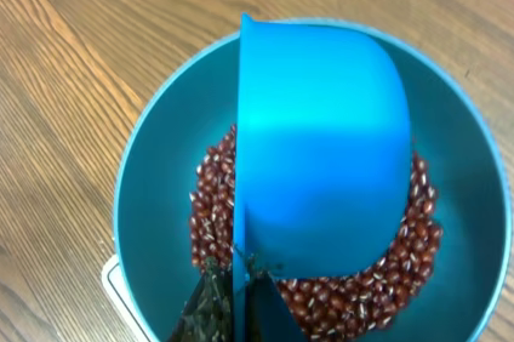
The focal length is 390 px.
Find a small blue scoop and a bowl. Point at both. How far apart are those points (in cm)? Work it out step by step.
Small blue scoop: at (324, 140), depth ≈ 9.7 cm
Bowl: at (189, 115), depth ≈ 21.9 cm
Difference in the image plane ≈ 5.3 cm
Depth difference = 21.9 − 9.7 = 12.2 cm
Distance = √(difference in the image plane² + depth difference²) = √(5.3² + 12.2²) = 13.3 cm
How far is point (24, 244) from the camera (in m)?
0.315
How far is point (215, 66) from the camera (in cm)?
20.2
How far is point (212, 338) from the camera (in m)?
0.060
